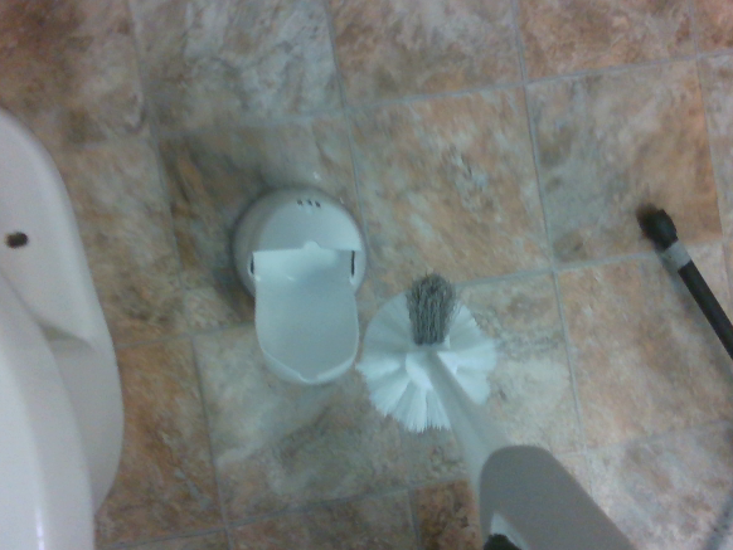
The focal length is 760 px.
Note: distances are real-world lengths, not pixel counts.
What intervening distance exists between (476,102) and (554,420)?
358 millimetres

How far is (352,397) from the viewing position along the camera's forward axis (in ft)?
2.673

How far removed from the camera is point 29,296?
74.0cm

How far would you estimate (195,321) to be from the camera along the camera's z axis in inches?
31.13

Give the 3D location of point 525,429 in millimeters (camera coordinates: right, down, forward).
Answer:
(174, 169, 841)

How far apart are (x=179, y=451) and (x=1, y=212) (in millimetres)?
294

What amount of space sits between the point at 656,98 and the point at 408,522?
0.538 m

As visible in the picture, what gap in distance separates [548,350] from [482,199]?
0.181 meters

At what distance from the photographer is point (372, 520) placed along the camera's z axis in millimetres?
822

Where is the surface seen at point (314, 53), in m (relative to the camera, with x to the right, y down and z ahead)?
(-0.055, -0.233, 0.797)

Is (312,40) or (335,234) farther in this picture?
(312,40)

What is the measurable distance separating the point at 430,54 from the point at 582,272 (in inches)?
11.42

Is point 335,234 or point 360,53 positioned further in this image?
point 360,53

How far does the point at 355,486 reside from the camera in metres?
0.818

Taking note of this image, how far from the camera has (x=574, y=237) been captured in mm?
842

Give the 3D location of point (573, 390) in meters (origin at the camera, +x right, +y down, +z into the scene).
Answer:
(0.228, 0.127, 0.847)

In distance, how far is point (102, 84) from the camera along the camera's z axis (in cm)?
76.8

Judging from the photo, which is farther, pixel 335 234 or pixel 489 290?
pixel 489 290

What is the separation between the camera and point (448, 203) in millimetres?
822

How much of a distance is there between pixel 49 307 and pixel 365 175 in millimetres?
341

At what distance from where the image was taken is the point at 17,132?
29.28 inches
